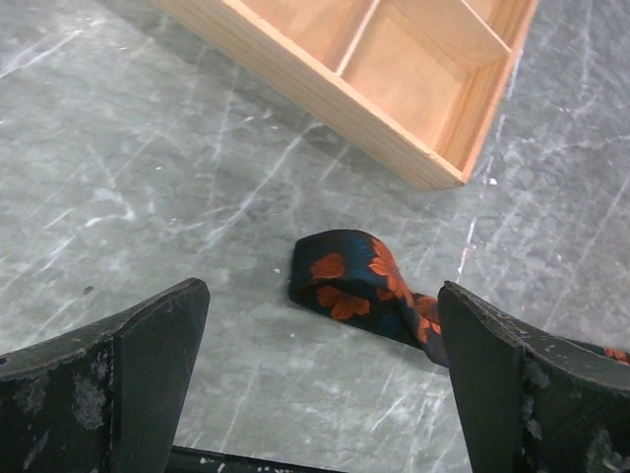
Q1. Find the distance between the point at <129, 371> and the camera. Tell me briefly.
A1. It's roughly 0.097 metres from the lens.

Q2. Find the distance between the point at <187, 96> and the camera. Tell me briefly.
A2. It's roughly 0.259 metres from the lens.

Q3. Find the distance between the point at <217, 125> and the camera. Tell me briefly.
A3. It's roughly 0.266 metres from the lens.

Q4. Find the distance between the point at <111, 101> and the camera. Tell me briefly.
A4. It's roughly 0.242 metres from the lens.

